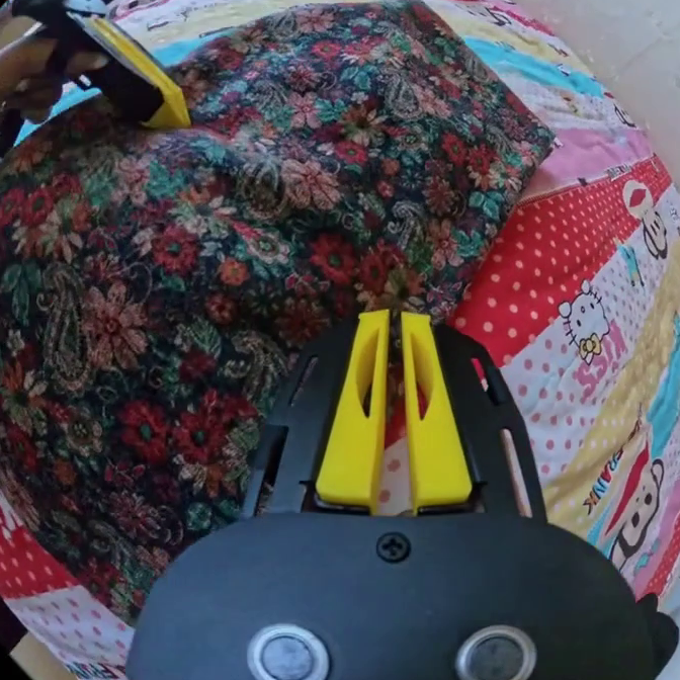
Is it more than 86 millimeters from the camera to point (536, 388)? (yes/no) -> Yes.
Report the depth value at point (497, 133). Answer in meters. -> Point (497, 133) sits about 0.164 meters away.
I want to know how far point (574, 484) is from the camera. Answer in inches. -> It's about 6.3 inches away.
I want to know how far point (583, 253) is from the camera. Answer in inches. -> Roughly 8.0 inches from the viewpoint.
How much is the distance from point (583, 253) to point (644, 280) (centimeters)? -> ~17.5 centimeters
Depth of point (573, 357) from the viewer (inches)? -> About 7.0 inches.
